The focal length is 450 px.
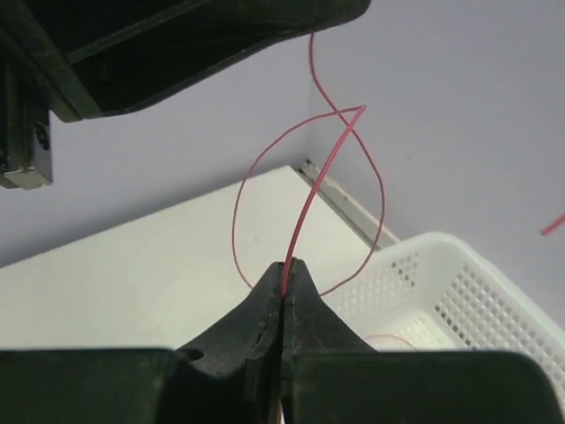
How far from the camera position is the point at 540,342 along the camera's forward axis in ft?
1.388

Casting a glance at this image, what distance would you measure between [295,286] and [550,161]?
37.9 cm

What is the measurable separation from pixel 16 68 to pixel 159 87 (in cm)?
3.0

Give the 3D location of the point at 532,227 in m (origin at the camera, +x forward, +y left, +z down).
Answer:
(0.437, -0.254, 0.016)

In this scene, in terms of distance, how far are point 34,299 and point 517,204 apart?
0.560m

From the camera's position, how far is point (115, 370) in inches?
1.33

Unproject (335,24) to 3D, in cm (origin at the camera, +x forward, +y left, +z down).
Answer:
(12.2, -1.5, -5.2)

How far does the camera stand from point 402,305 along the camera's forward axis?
516 millimetres

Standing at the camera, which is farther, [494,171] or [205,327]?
[205,327]

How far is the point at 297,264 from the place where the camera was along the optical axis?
0.136 m

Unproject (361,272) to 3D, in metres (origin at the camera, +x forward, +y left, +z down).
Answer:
(0.453, -0.081, 0.062)

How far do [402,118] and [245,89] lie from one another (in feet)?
0.712

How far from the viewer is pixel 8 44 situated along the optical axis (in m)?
0.083

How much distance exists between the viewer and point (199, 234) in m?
0.630

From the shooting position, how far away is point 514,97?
0.406 meters

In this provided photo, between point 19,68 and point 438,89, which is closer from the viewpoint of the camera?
point 19,68

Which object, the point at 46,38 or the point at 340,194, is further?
the point at 340,194

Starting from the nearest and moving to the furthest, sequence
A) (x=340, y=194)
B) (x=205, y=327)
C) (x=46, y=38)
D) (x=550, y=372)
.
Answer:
(x=46, y=38)
(x=550, y=372)
(x=205, y=327)
(x=340, y=194)

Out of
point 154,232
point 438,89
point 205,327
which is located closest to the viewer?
point 438,89

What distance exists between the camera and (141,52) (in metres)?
0.109

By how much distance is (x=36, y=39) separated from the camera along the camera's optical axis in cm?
8.4

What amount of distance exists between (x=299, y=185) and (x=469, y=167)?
295 millimetres

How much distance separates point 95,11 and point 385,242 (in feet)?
1.929
